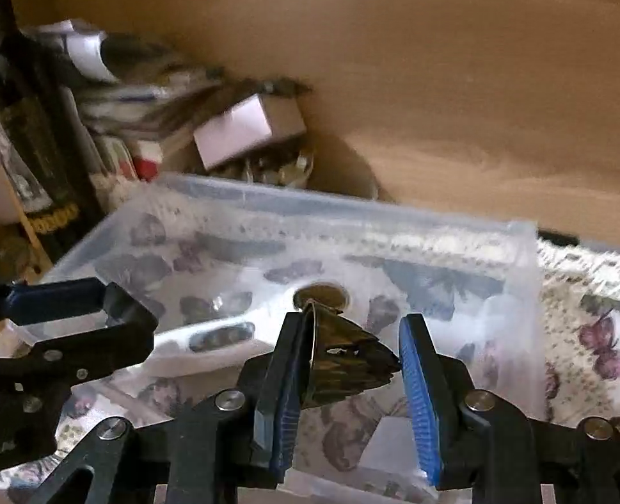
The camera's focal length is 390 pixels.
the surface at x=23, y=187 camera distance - 26 cm
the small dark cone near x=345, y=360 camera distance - 12 cm
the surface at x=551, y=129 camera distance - 26 cm
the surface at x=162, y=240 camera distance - 32 cm
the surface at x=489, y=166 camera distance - 31 cm
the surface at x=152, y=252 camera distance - 31 cm
